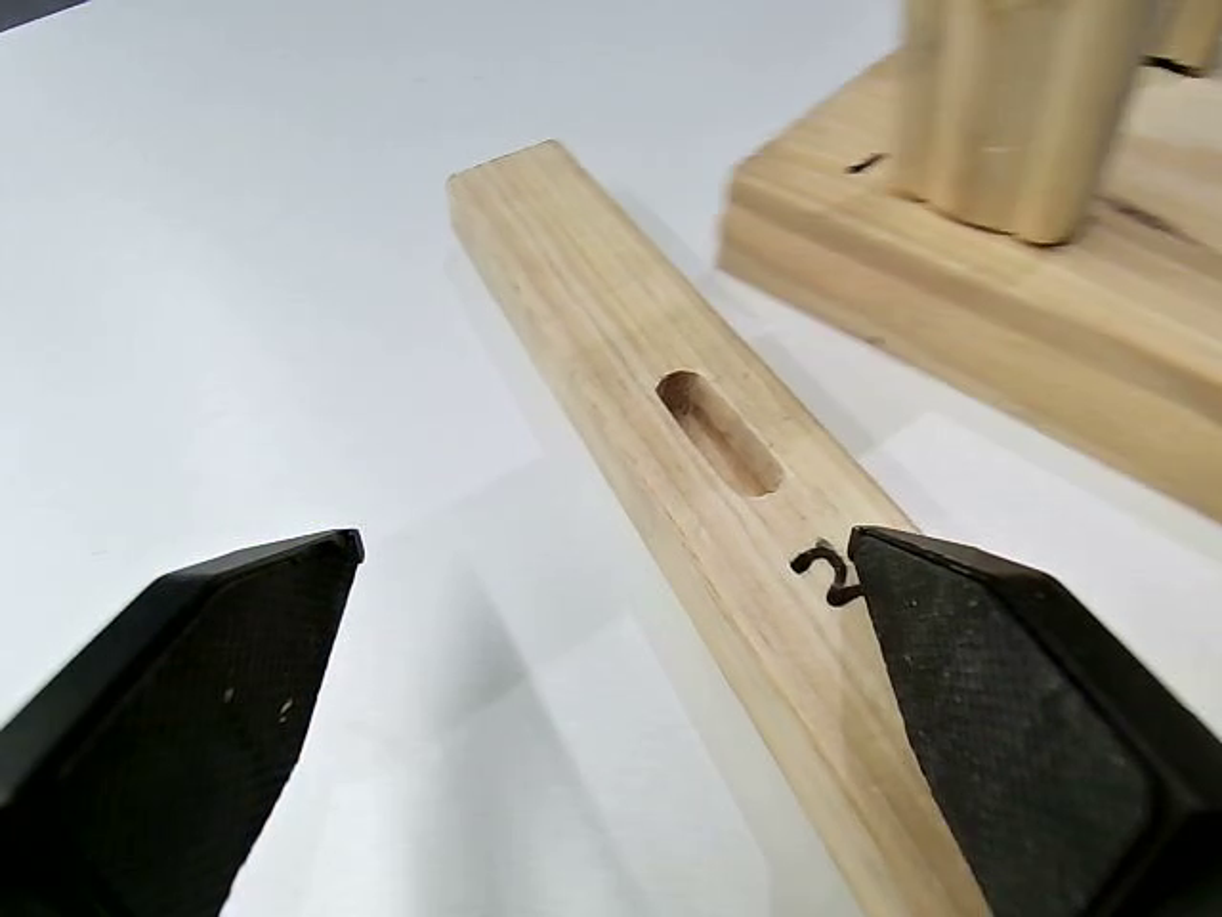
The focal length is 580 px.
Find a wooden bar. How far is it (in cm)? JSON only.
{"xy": [659, 381], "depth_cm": 13.6}
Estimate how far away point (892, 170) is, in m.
0.159
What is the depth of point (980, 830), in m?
0.066
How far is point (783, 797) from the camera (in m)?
0.112
